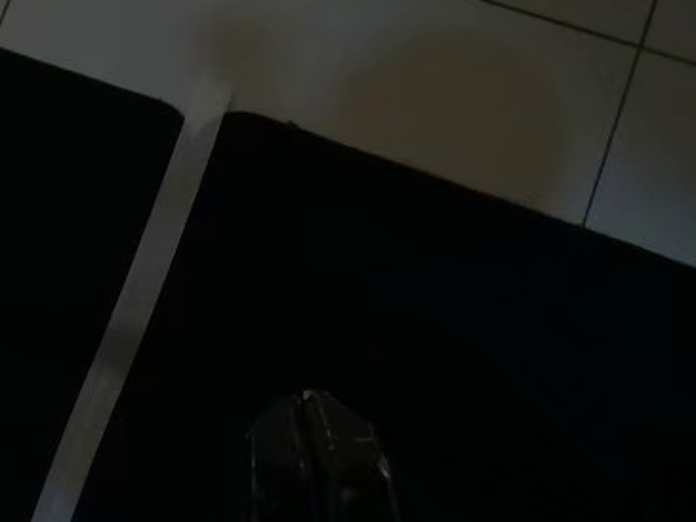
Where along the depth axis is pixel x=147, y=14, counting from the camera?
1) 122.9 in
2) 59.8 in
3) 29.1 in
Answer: 3
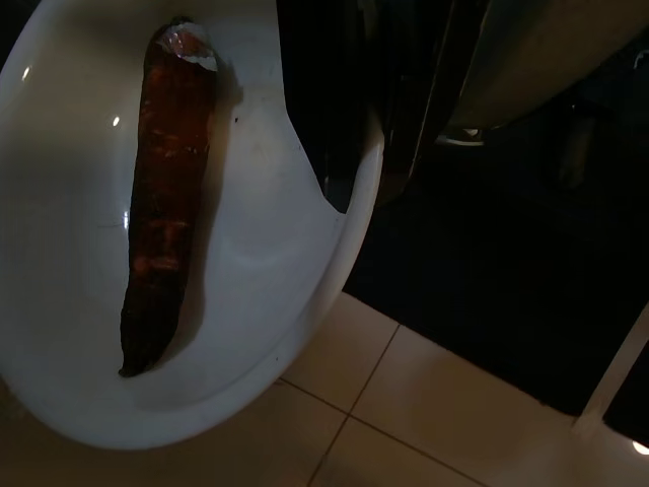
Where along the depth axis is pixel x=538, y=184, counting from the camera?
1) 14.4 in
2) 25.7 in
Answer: 2
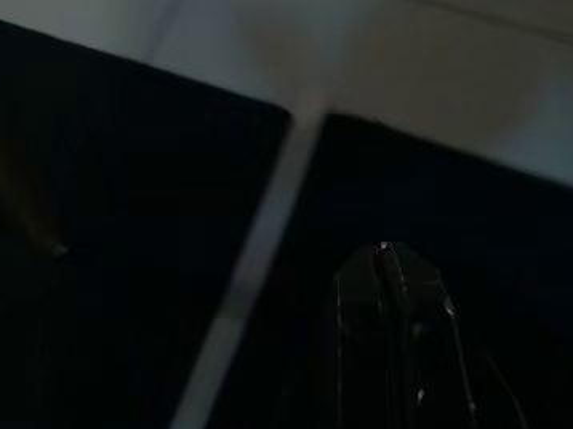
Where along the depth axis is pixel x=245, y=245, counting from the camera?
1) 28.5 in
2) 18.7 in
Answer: 1
